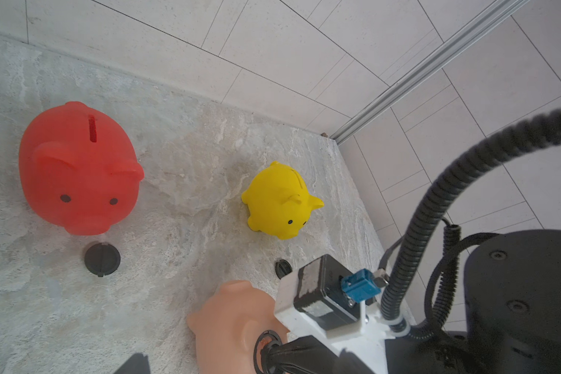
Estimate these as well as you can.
> The red pig @ <81, 174>: how far in front of the fingers, along the direction the hand points?
Around 14.5 cm forward.
> What advance is still needed to bring the fingertips level with the yellow piggy bank @ <276, 196>?
Approx. 29.2 cm.
> Calculate the gripper-frame translation, excluding approach, that aligns the gripper with the red pig @ <81, 174>.
14.0 cm to the left and 2.5 cm up, roughly.
> Quick one: is the yellow piggy bank @ <276, 196> leftward of the tool tip? Yes or no?
no
